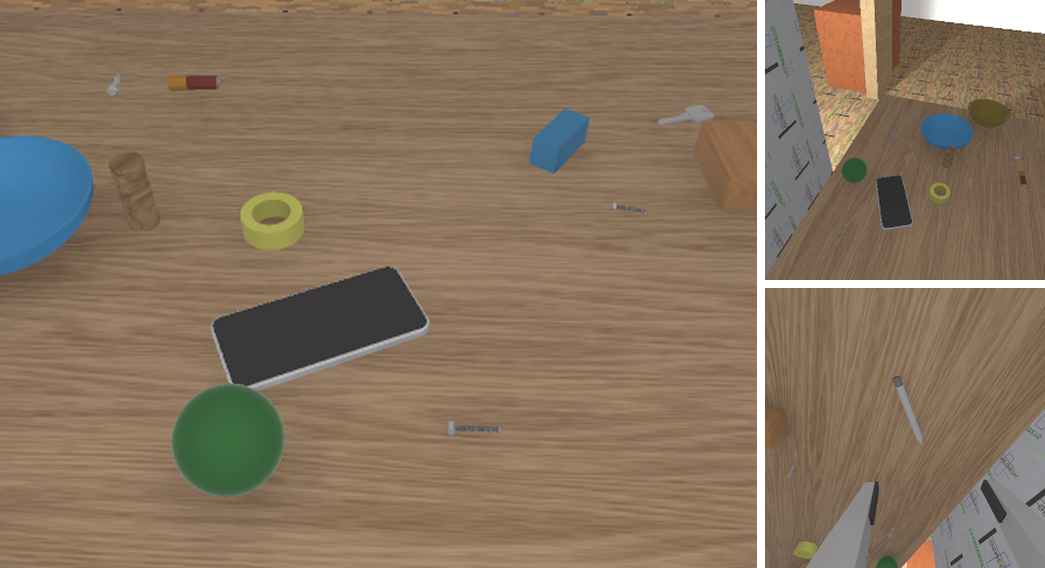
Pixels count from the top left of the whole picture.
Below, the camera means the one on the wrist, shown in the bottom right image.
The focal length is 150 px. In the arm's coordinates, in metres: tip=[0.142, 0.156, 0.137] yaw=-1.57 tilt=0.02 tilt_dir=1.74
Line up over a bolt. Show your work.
Bolt: at (790, 471)
Going straight down, the gripper lands at: (918, 419)
Offset right in the image: about -0.216 m
Offset up in the image: about -0.099 m
Image right, in the arm's axes = (cos(yaw), sin(yaw)) = (cos(-1.57), sin(-1.57)) = (0.001, -1.000)
Image up, in the arm's axes = (-sin(yaw), cos(yaw)) = (1.000, 0.001)
Move = offset right * image right + offset up * image up = -0.216 * (0.001, -1.000) + (-0.099) * (1.000, 0.001) = (-0.099, 0.216) m
New position = tip + move = (0.142, 0.156) + (-0.099, 0.216) = (0.043, 0.372) m
Distance to move = sqrt((-0.099)^2 + 0.216^2) = 0.238 m
Lined up to begin with (within 0.02 m)? 0.238 >= 0.02, so no
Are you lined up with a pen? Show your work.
Pen: at (907, 408)
Going straight down, the gripper lands at: (918, 419)
Offset right in the image: about -0.016 m
Offset up in the image: about 0.021 m
Image right, in the arm's axes = (cos(yaw), sin(yaw)) = (cos(-1.57), sin(-1.57)) = (0.001, -1.000)
Image up, in the arm's axes = (-sin(yaw), cos(yaw)) = (1.000, 0.001)
Move = offset right * image right + offset up * image up = -0.016 * (0.001, -1.000) + 0.021 * (1.000, 0.001) = (0.021, 0.016) m
New position = tip + move = (0.142, 0.156) + (0.021, 0.016) = (0.163, 0.172) m
Distance to move = sqrt(0.021^2 + 0.016^2) = 0.026 m
Lined up (within 0.02 m)? 0.026 >= 0.02, so no
